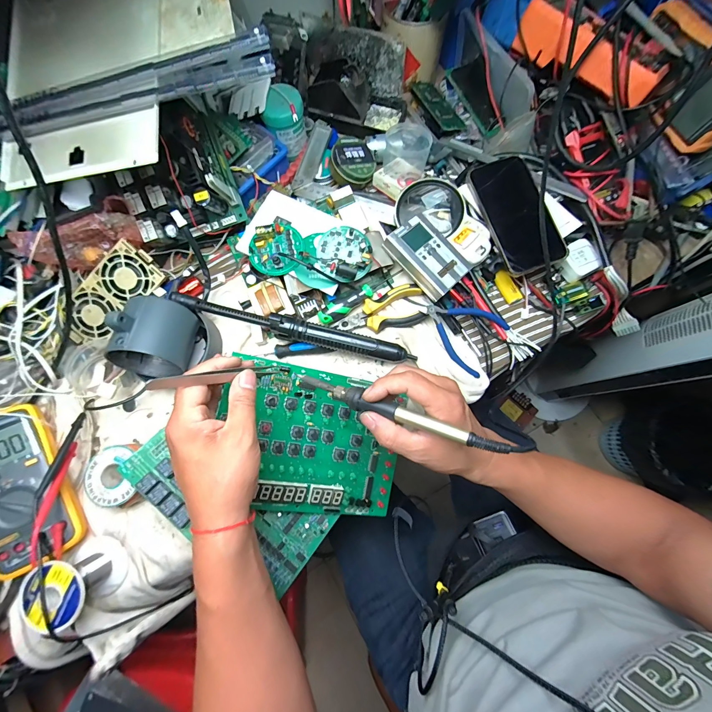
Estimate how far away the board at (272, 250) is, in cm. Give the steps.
Edges: (277, 218), (277, 276)
Real size across the line of sight ≈ 7.5 cm
Size in the image = 276 - 218 = 58 px
Focal length ≈ 320 px
Distance from the camera = focal length × real size / size in the image = 320 × 7.5 / 58 = 41.4 cm
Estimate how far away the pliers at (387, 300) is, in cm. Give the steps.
Edges: (341, 329), (424, 311)
Real size across the line of sight ≈ 11.2 cm
Size in the image = √((424 - 341)² + (329 - 311)²) = 85 px
Distance from the camera = focal length × real size / size in the image = 320 × 11.2 / 85 = 42.2 cm
